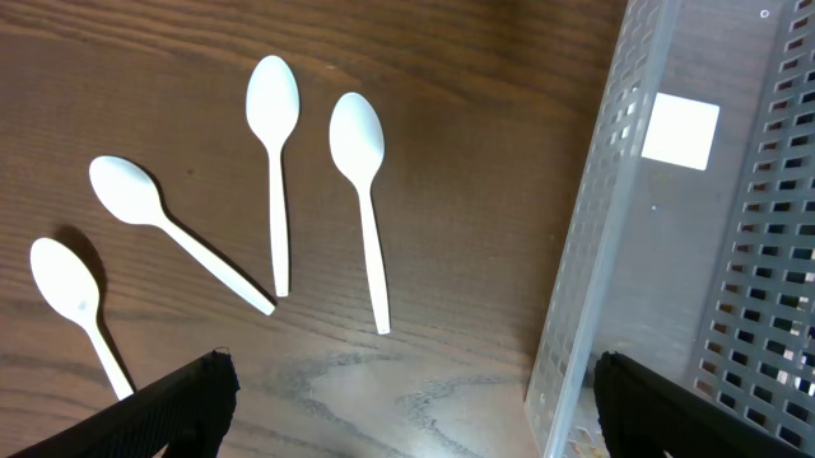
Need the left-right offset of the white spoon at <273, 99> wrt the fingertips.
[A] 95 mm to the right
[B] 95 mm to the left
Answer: B
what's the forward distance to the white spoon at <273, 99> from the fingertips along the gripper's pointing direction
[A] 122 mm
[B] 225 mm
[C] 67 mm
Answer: B
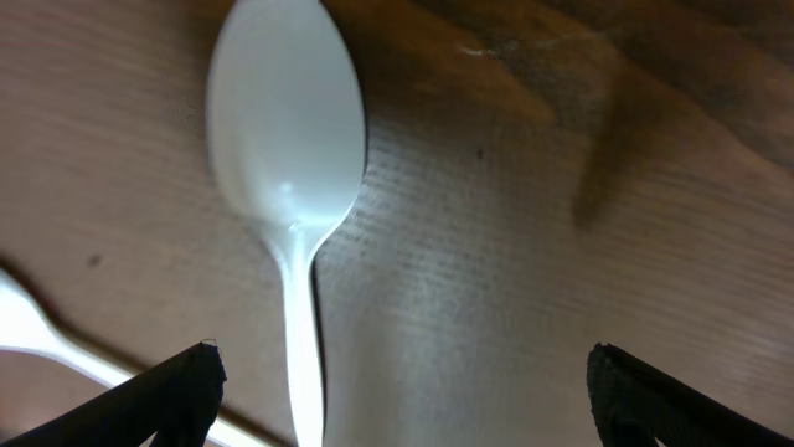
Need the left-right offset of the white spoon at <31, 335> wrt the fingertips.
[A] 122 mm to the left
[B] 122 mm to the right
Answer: A
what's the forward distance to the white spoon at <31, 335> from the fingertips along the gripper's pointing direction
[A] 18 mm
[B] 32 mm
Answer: B
